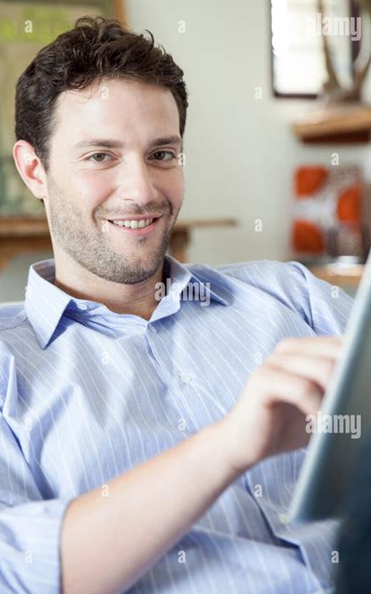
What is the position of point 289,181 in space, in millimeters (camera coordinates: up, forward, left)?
(436, 2996, -392)

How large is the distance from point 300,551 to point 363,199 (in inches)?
93.7

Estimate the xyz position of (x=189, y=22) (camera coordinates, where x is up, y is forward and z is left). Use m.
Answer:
(0.94, 2.74, -0.01)

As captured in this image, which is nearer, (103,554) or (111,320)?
(103,554)

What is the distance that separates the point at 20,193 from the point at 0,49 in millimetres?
442

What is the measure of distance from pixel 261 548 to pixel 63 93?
0.59 m

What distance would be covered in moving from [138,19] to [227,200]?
690 mm

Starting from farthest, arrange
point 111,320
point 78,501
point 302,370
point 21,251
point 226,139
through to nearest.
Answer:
point 226,139 > point 21,251 > point 111,320 > point 78,501 > point 302,370

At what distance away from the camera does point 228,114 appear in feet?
9.36

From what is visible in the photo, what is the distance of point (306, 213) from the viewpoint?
2932 millimetres

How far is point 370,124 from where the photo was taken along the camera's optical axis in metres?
2.68

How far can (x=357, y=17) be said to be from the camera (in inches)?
113

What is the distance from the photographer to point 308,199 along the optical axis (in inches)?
115

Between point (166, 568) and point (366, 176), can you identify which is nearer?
point (166, 568)

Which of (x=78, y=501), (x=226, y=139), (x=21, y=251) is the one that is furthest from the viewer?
(x=226, y=139)

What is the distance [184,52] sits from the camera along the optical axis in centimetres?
275

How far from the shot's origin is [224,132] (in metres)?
2.85

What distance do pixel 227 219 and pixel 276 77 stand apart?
56cm

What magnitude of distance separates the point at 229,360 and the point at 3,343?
0.83 feet

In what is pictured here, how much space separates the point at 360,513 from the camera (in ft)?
1.63

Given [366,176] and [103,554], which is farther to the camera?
[366,176]

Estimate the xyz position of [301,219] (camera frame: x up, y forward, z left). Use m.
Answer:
(0.29, 2.94, -0.43)

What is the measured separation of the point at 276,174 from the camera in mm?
2973
